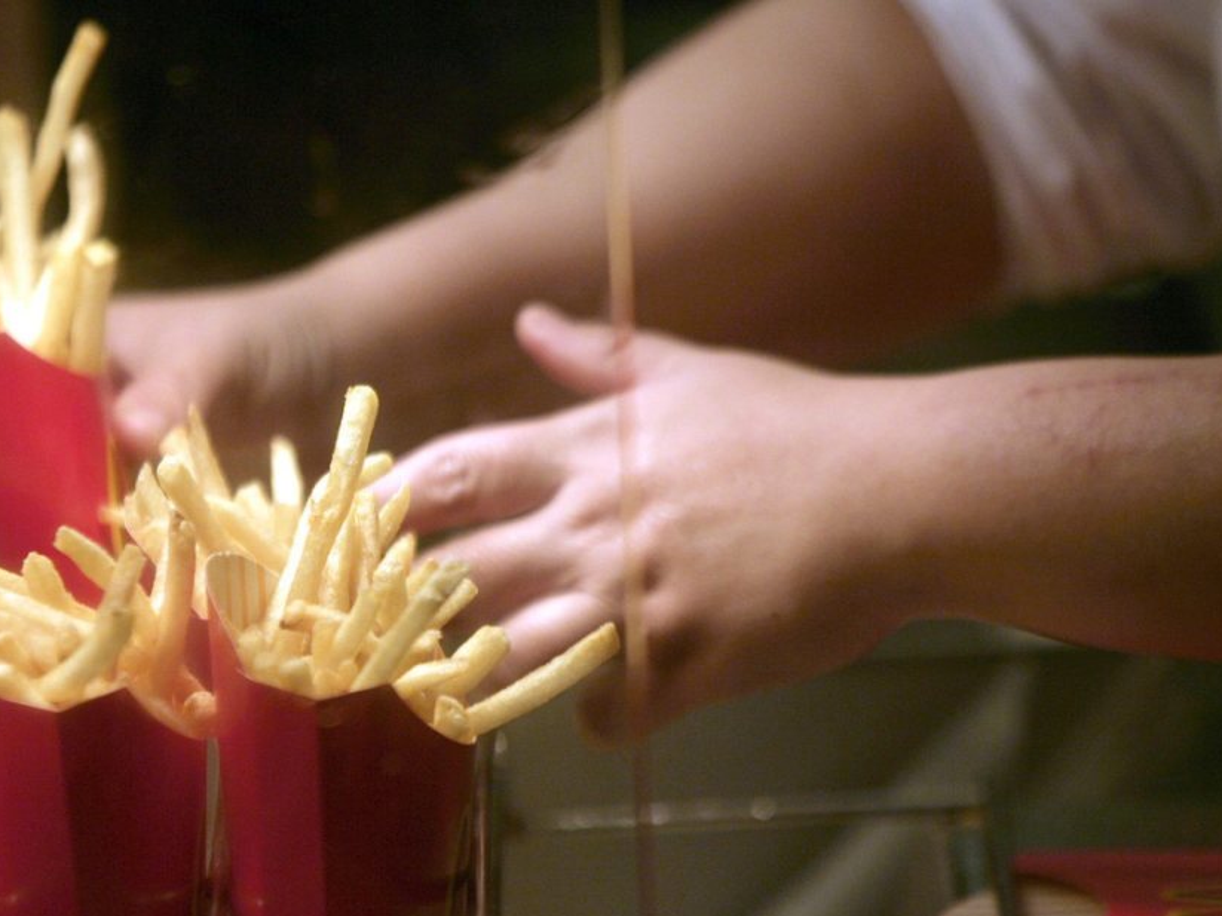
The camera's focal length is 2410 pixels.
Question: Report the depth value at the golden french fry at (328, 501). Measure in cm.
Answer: 56

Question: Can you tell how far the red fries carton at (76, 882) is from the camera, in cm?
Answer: 56

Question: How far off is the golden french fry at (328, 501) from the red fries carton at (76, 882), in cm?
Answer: 11

